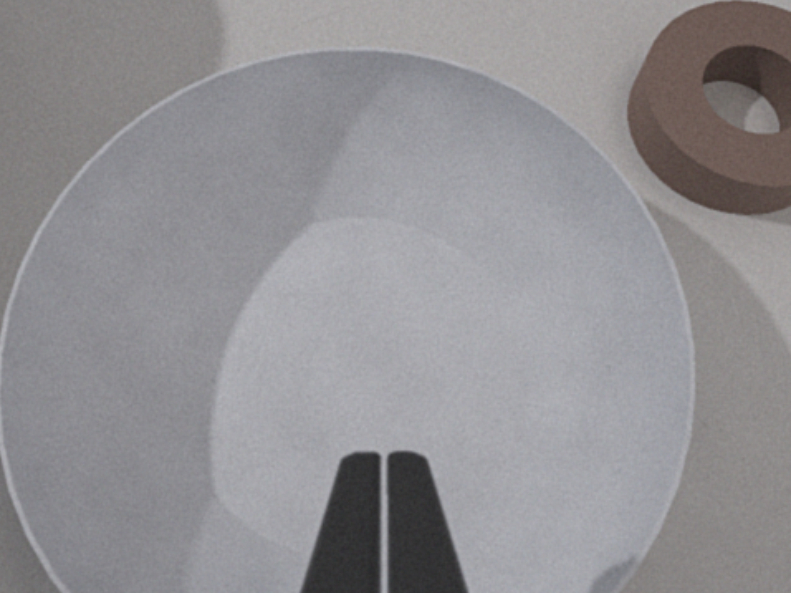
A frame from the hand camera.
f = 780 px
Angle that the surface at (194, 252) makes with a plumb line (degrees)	50
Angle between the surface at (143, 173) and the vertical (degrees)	25
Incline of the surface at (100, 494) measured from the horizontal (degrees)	52
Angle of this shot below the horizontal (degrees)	70
